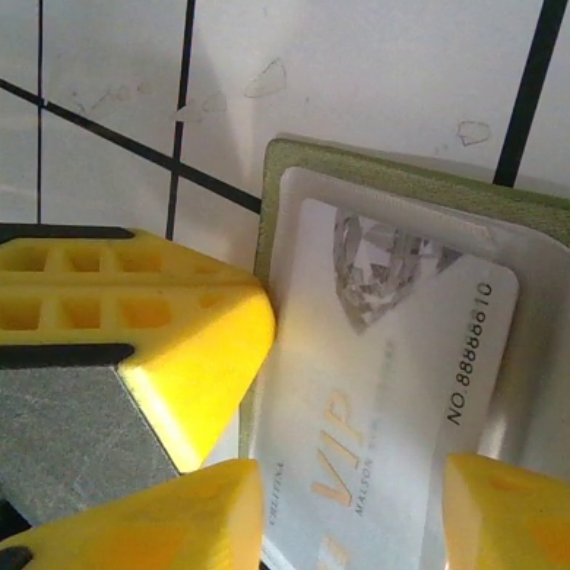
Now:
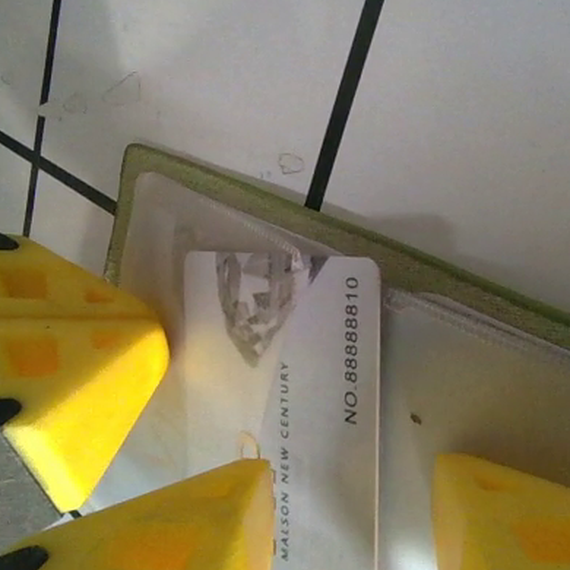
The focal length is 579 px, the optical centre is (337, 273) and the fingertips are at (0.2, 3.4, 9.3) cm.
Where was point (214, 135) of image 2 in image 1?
[372, 113]
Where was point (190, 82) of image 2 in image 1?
[342, 60]
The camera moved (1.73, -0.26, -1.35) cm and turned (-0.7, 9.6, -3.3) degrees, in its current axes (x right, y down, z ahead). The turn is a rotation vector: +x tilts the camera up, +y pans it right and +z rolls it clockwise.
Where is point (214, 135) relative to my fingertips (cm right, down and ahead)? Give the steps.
Same point in image 1: (372, 113)
Lens distortion: small
Without the rotation = (372, 113) rotated by (0.7, -9.6, 3.3) degrees = (284, 104)
Shift in x = 284 - 214 = 70 px
Pixels from centre = 284 - 337 = -53 px
Depth = (focal length * move right - pixels from centre * move ahead) / shift = (579 * 1.73 - (-53) * (-1.35)) / 70 = (1001.67 - 71.55) / 70 = 930.12 / 70 = 13.3 cm
Right of the camera = (x - centre x) * depth / focal length = (214 - 337) * 13.3 / 579 = -2.8 cm
Down from the camera = (y - centre y) * depth / focal length = (135 - 273) * 13.3 / 579 = -3.2 cm
Offset = (right, down, depth) - fingertips = (-2.8, -3.2, 13.3) - (0.2, 3.4, 9.3) = (-3.0, -6.6, 4.0) cm
Between the fingers? no
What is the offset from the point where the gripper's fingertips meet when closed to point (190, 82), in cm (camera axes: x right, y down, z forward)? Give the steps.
Same point in image 1: (342, 60)
Lens distortion: small
Without the rotation = (342, 60) rotated by (0.7, -9.6, 3.3) degrees = (257, 47)
Shift in x = 257 - 190 = 67 px
Pixels from centre = 257 - 337 = -80 px
Depth = (focal length * move right - pixels from centre * move ahead) / shift = (579 * 1.73 - (-80) * (-1.35)) / 67 = (1001.67 - 108) / 67 = 893.67 / 67 = 13.3 cm
Right of the camera = (x - centre x) * depth / focal length = (190 - 337) * 13.3 / 579 = -3.4 cm
Down from the camera = (y - centre y) * depth / focal length = (82 - 273) * 13.3 / 579 = -4.4 cm
Offset = (right, down, depth) - fingertips = (-3.4, -4.4, 13.3) - (0.2, 3.4, 9.3) = (-3.6, -7.8, 4.0) cm
Between the fingers? no
